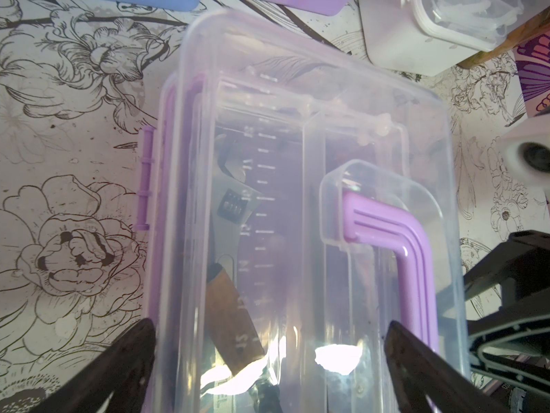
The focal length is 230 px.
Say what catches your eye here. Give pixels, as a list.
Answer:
- wrench (233,221)
- clear lid (308,107)
- lilac handle (412,250)

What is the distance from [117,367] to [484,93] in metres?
0.586

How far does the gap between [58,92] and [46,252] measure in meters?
0.102

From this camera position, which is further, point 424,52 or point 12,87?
point 424,52

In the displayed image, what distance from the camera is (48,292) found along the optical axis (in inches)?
5.77

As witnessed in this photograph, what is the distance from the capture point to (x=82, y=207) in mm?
157

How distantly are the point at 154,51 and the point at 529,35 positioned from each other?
48.0 centimetres

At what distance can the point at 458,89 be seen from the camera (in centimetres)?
37.3

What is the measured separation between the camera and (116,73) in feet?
0.567

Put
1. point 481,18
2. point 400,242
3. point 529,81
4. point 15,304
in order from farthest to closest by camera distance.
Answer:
point 529,81 → point 481,18 → point 15,304 → point 400,242

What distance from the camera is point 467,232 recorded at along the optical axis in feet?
1.122

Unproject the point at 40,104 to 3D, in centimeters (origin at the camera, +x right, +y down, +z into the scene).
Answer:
(-15.8, -6.5, 15.3)

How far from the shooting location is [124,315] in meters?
0.162

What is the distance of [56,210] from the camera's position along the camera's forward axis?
0.152 meters

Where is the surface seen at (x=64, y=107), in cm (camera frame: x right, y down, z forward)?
(-14.7, -6.5, 15.8)

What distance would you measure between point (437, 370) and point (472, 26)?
32.7 cm

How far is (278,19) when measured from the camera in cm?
23.9
